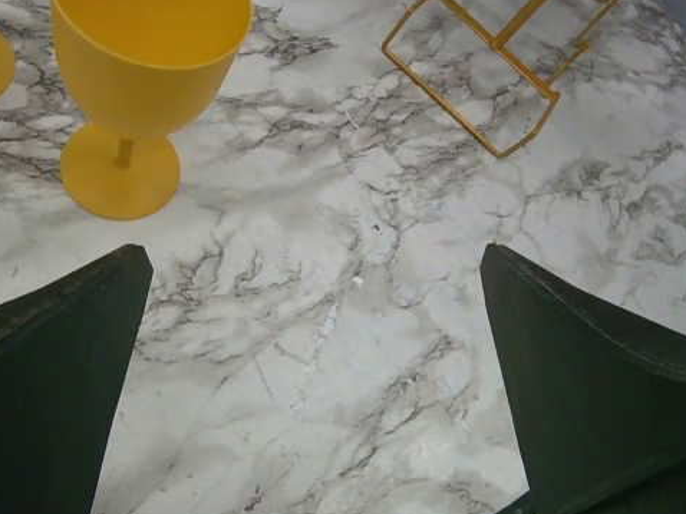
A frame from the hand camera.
If this photo were mirrored horizontally, on which side of the yellow goblet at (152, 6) would the gripper appear, left or right?
a) left
b) right
a
With pixel x growing to the right, is the gripper's x-coordinate smaller or larger than the yellow goblet's in the camera image?
a) smaller
b) larger
b
